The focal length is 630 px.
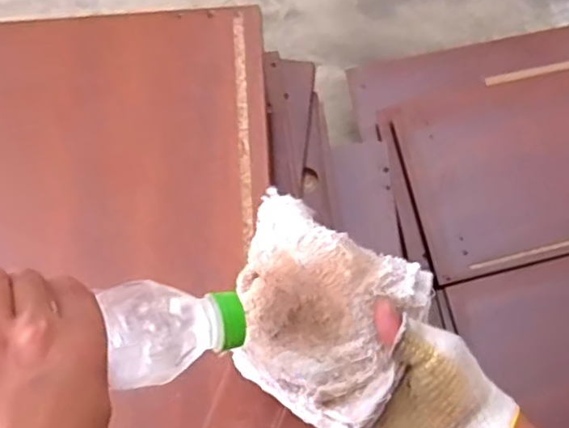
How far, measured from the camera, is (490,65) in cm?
137.7

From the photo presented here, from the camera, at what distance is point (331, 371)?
44.5cm

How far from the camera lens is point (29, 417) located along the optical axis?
12.88 inches

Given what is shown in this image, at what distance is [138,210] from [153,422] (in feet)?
0.64

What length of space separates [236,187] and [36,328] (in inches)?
12.82

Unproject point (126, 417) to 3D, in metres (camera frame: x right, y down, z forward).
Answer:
(-0.139, 0.186, 0.581)

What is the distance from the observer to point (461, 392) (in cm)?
40.8

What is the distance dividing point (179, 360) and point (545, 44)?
1.25m

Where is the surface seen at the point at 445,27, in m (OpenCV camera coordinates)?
(0.403, -0.448, 1.594)

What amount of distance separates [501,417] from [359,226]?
598 mm

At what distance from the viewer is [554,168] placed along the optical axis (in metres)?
1.32

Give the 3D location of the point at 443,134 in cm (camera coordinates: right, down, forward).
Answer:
(33.1, -15.9, 130.7)

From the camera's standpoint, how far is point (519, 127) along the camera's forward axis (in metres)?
1.33

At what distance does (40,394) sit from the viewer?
333 millimetres

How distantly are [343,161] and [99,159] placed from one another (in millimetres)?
460

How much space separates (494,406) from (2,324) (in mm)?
309

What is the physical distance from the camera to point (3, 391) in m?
0.33

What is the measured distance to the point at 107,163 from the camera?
645mm
